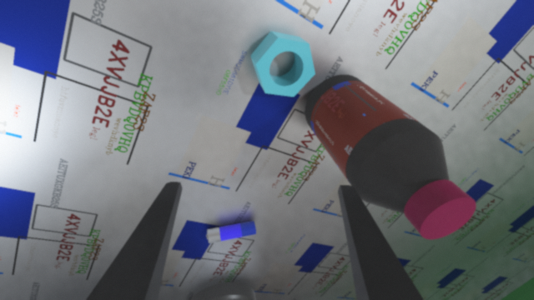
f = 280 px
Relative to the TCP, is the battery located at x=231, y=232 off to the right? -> No.
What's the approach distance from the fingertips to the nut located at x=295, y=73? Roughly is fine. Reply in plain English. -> Around 104 millimetres forward.
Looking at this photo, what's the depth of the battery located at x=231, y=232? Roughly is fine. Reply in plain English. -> Depth: 287 millimetres.
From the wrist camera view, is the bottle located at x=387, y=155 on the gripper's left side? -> No.
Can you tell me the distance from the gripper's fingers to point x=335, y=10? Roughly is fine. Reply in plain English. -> Looks like 143 millimetres.
